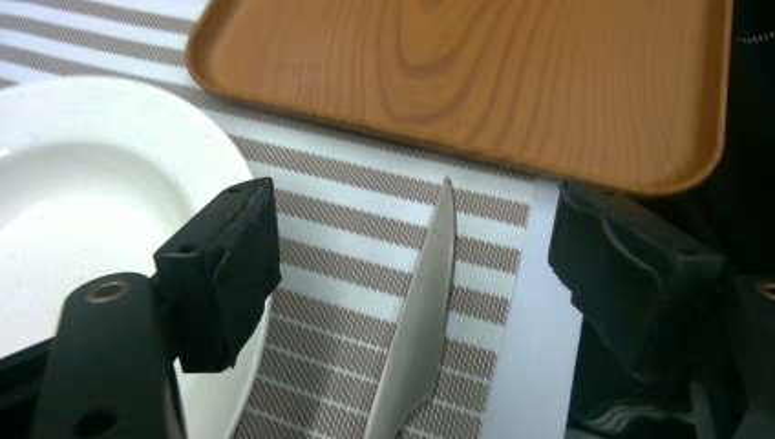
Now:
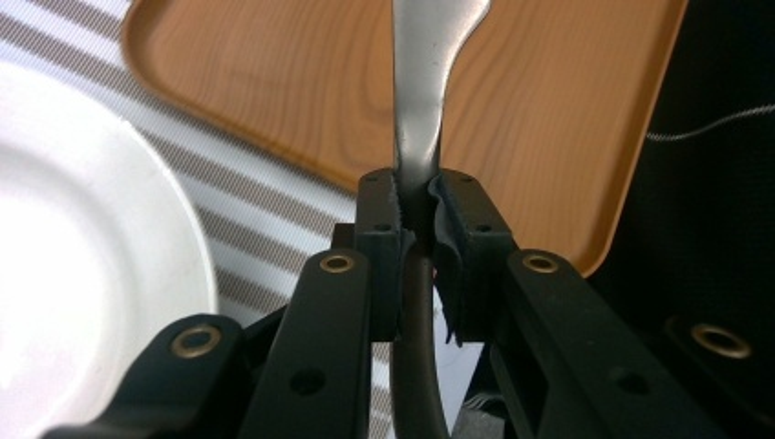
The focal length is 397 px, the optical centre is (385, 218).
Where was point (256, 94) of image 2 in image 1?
[301, 78]
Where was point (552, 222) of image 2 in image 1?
[638, 136]
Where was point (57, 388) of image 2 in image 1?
hidden
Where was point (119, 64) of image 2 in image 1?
[188, 83]
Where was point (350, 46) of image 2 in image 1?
[381, 23]
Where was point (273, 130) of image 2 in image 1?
[318, 104]
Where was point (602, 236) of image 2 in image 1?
[708, 137]
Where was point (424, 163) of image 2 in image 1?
moved
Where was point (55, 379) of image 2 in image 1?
hidden
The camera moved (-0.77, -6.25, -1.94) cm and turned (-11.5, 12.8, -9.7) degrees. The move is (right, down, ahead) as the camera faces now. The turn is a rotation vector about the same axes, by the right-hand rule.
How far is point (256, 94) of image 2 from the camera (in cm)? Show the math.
In image 1: (301, 78)
Lens distortion: small
Corrected for the turn = (301, 78) rotated by (11.5, -12.8, 9.7) degrees = (225, -58)
Shift in y = -58 - 94 = -152 px
Pixels from centre = -58 - 218 = -276 px
Depth = (focal length * move down - pixels from centre * move ahead) / shift = (397 * (-6.25) - (-276) * (-1.94)) / (-152) = (-2481.25 - 535.44) / (-152) = -3016.69 / (-152) = 19.8 cm
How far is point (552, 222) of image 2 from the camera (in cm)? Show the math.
In image 1: (638, 136)
Lens distortion: small
Corrected for the turn = (638, 136) rotated by (11.5, -12.8, 9.7) degrees = (552, 98)
Shift in y = 98 - 222 = -124 px
Pixels from centre = 98 - 218 = -120 px
Depth = (focal length * move down - pixels from centre * move ahead) / shift = (397 * (-6.25) - (-120) * (-1.94)) / (-124) = (-2481.25 - 232.8) / (-124) = -2714.05 / (-124) = 21.9 cm
